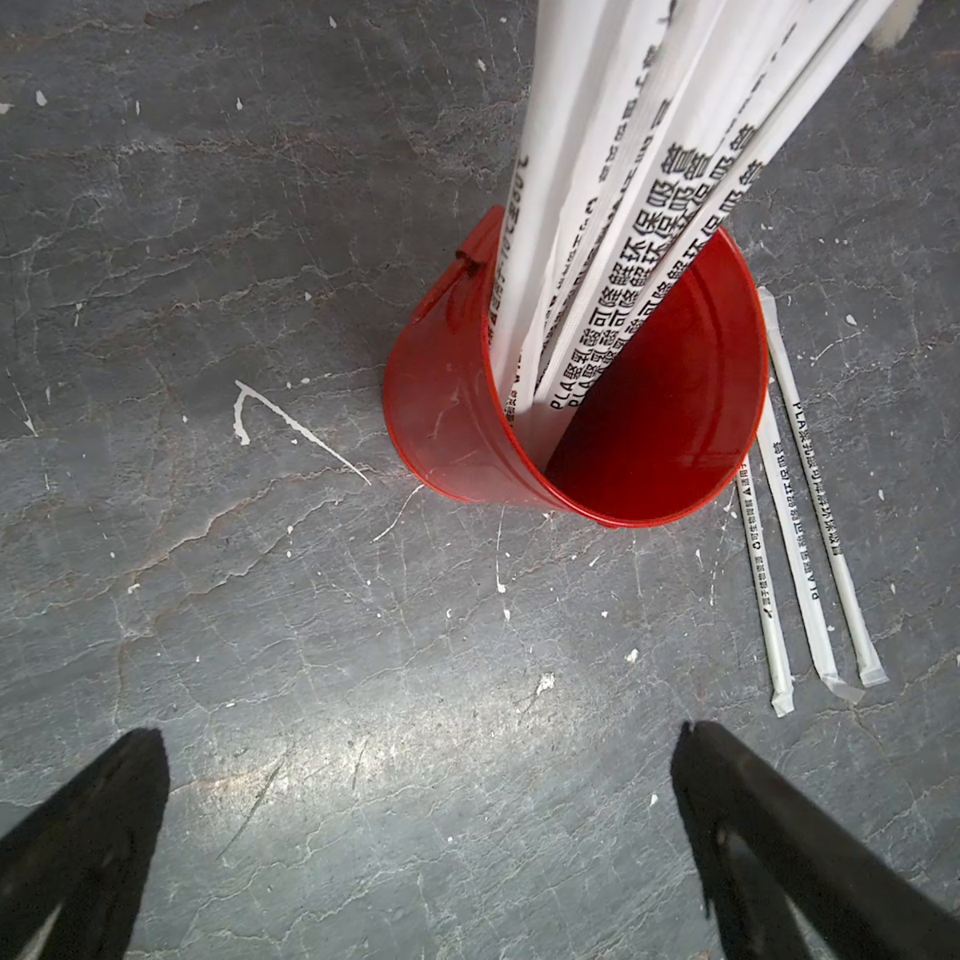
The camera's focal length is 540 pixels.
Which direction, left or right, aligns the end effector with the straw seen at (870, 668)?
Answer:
right
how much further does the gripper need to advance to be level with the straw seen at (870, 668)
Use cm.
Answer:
roughly 18.0 centimetres
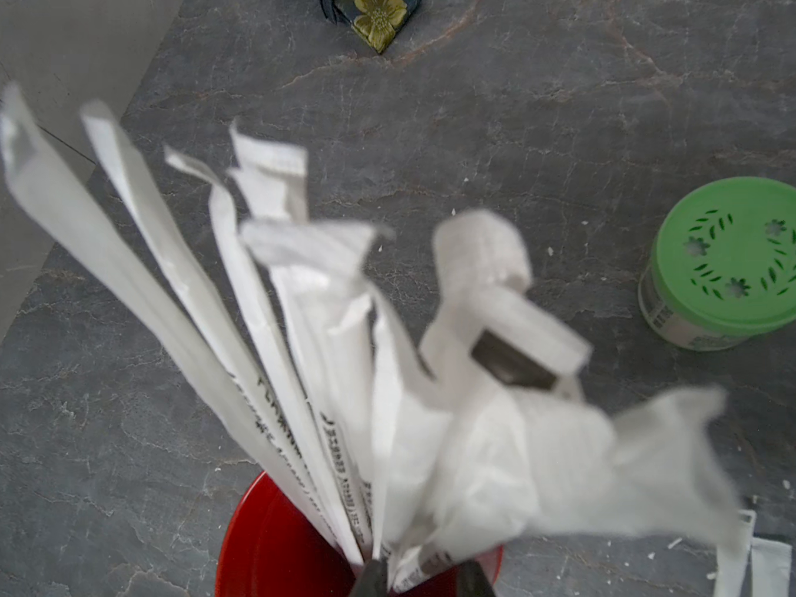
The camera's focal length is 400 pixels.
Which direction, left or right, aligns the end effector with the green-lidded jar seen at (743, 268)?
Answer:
right
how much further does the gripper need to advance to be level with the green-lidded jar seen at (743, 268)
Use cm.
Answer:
roughly 11.0 centimetres
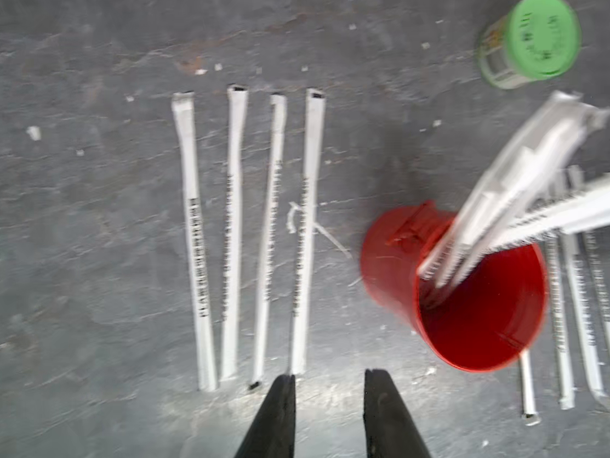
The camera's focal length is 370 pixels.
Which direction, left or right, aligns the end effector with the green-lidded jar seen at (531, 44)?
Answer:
right
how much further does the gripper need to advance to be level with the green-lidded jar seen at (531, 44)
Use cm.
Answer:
roughly 27.2 centimetres
